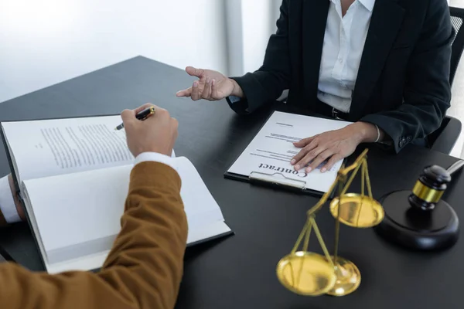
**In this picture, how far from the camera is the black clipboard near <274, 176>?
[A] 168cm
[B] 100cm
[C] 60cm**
B

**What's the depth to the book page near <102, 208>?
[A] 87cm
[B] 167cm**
A

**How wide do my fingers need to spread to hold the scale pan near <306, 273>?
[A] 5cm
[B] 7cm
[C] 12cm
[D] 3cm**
B

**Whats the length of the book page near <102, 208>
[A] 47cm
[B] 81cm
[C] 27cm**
C

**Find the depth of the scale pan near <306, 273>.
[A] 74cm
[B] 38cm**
A

